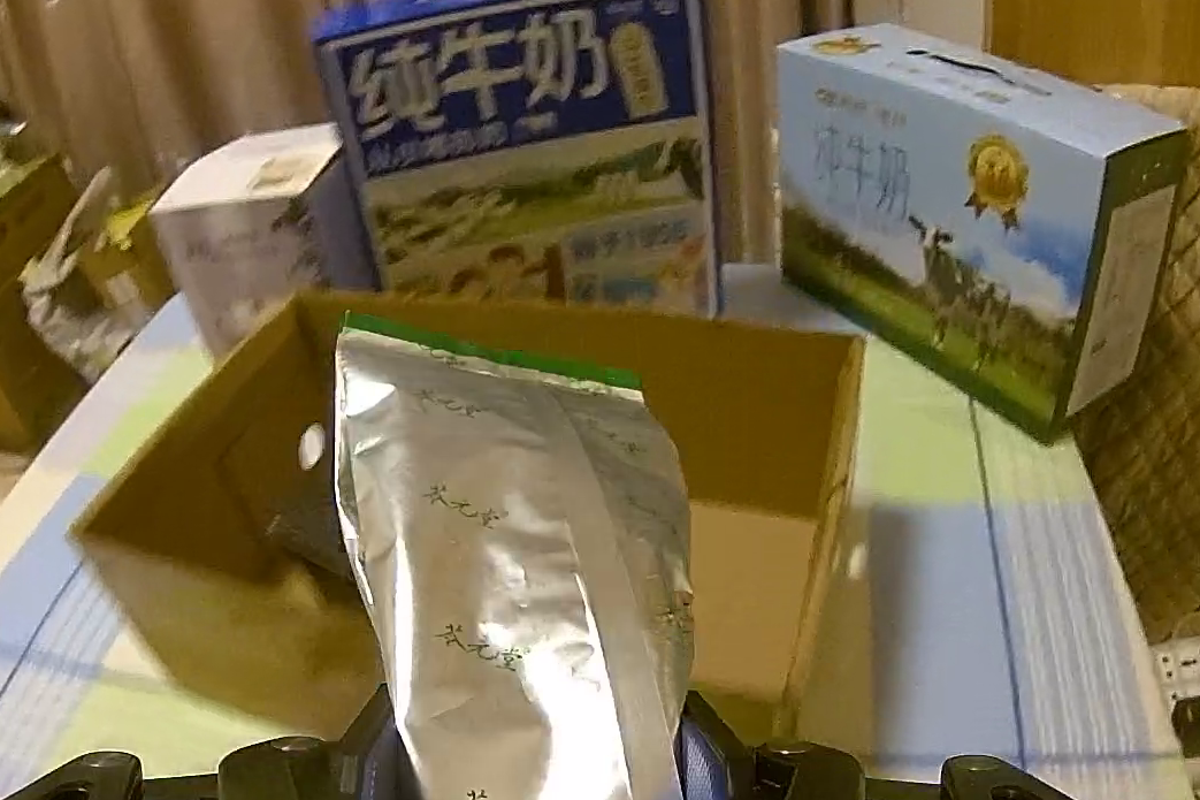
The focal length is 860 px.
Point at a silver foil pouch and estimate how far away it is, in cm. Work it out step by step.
Pixel: (512, 497)
Edges: (376, 636), (690, 623)
Span in pixels = sqrt((690 - 376)^2 + (636 - 623)^2) = 314 px
Real span ≈ 4.9 cm
Depth = focal length * real span / span in pixels = 860 * 4.9 / 314 = 13.4 cm
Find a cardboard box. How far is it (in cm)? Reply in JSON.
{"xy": [985, 206], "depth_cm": 44.8}
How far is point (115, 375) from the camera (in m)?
0.72
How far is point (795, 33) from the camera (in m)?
1.20
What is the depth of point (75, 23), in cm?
141.3
